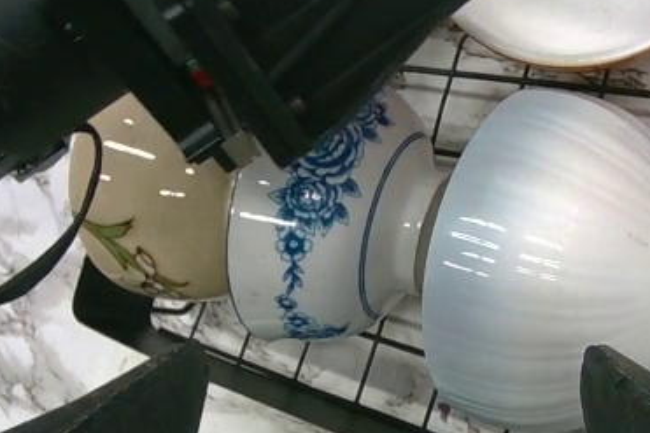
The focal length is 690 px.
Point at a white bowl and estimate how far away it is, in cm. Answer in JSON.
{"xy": [575, 241], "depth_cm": 18.7}
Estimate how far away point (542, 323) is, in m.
0.19
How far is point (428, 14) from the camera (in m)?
0.18
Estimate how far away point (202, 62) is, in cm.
14.8
